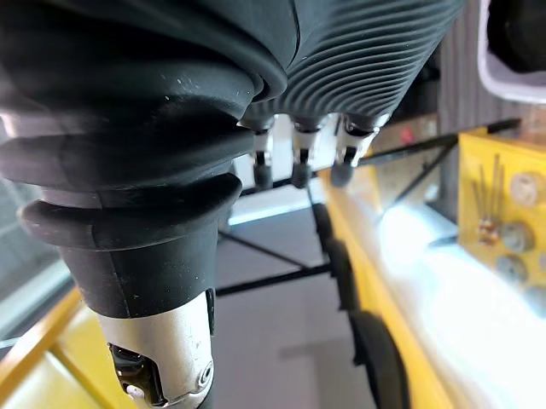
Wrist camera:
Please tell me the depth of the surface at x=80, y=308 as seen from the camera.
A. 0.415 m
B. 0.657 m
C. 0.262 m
B
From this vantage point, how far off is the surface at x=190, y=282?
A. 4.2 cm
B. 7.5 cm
B
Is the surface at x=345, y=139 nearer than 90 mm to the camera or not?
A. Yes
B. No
B
